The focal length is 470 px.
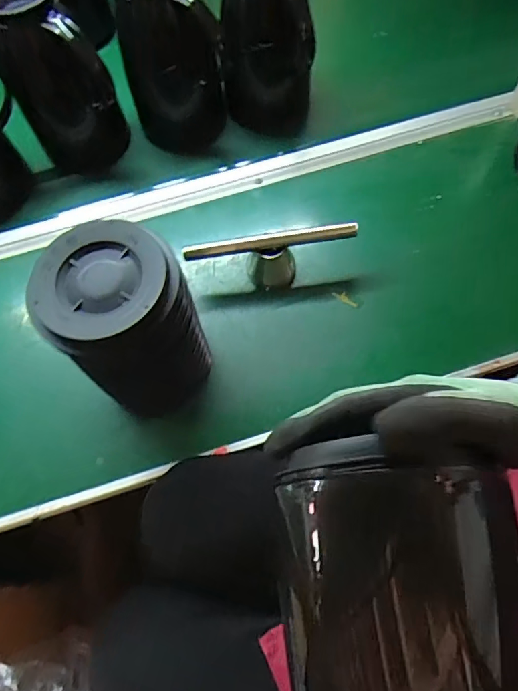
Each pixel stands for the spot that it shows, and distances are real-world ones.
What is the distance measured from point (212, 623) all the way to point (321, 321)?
0.330 metres

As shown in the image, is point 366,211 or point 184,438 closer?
point 184,438

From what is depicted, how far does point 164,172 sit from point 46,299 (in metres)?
0.396

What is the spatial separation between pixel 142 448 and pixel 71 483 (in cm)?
8.3

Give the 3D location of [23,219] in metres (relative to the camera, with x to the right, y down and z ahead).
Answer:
(-0.330, -0.177, 0.646)

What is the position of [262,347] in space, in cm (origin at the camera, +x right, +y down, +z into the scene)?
(0.4, 0.1, 55.8)

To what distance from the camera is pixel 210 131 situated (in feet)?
2.190

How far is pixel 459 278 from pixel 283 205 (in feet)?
0.819

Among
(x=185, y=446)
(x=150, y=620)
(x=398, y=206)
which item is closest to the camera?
(x=150, y=620)

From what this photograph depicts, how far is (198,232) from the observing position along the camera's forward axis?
659 mm

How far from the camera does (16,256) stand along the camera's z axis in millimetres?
613

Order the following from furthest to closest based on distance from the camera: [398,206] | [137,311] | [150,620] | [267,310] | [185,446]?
[398,206]
[267,310]
[185,446]
[150,620]
[137,311]

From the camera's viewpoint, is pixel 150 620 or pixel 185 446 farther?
pixel 185 446

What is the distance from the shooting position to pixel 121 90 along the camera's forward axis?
63.7cm

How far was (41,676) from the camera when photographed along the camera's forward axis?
21.86 inches

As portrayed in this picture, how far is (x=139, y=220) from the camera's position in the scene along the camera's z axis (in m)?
0.632

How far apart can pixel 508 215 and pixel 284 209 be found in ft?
0.986

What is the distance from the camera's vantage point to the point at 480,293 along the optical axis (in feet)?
1.916

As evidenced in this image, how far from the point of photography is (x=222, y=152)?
68.3 cm

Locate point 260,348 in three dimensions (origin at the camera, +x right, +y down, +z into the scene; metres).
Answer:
(0.002, 0.003, 0.558)

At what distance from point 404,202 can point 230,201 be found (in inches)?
9.41

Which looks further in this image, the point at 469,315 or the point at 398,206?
the point at 398,206

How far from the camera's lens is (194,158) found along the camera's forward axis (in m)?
0.689
